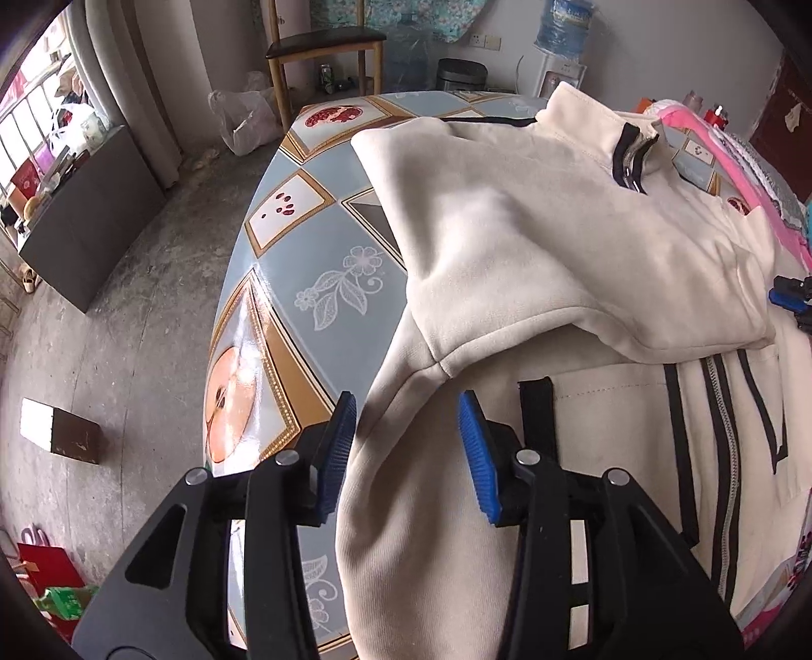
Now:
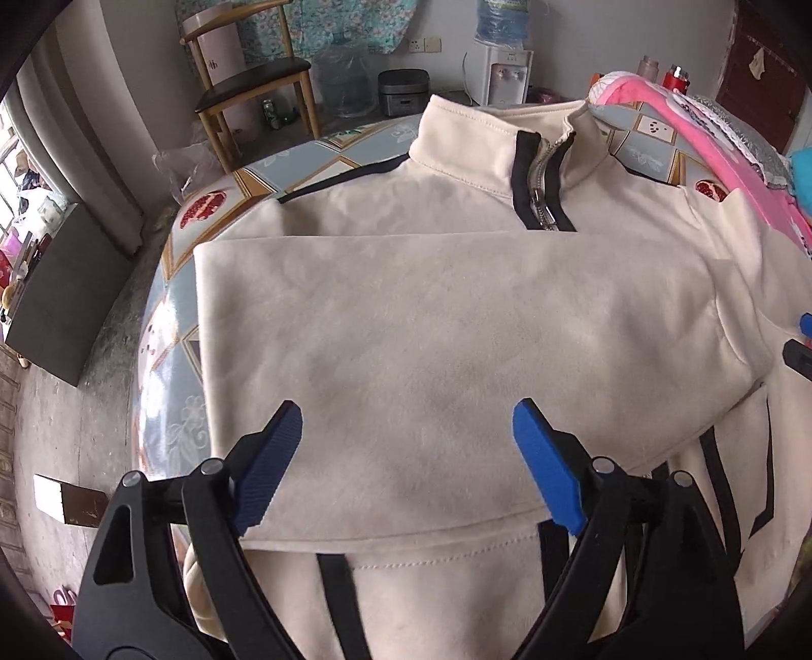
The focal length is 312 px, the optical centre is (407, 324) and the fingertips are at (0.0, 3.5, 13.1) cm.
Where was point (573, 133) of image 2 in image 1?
[657, 135]
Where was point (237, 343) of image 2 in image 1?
[422, 200]
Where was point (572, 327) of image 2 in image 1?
[655, 251]
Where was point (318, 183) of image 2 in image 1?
[463, 118]
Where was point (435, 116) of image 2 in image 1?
[564, 97]
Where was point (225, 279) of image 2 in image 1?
[406, 155]
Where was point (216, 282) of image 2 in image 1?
[400, 154]
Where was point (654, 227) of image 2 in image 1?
[699, 217]
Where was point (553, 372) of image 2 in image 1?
[640, 271]
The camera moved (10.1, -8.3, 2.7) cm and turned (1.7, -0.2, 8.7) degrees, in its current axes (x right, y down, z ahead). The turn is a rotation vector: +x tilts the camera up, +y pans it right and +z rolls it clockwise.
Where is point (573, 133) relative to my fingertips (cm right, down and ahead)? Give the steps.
In image 1: (657, 135)
Lens distortion: too large to triangulate
Depth by eye ≈ 17.1 cm
Right of the camera ≈ 11.9 cm
Down from the camera ≈ -13.8 cm
Offset = (right, down, depth) - fingertips = (11.9, -13.8, 17.1) - (0.0, 3.5, 13.1) = (11.9, -17.3, 4.0) cm
If I closed now, would that point be between the fingertips? no
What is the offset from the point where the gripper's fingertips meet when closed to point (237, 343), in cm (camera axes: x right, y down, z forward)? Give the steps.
In image 1: (422, 200)
Lens distortion: too large to triangulate
Depth by eye ≈ 15.6 cm
Right of the camera ≈ -9.6 cm
Down from the camera ≈ 1.1 cm
Offset = (right, down, depth) - fingertips = (-9.6, 1.1, 15.6) - (0.0, 3.5, 13.1) = (-9.6, -2.4, 2.5) cm
If I closed now, would that point be between the fingertips? no
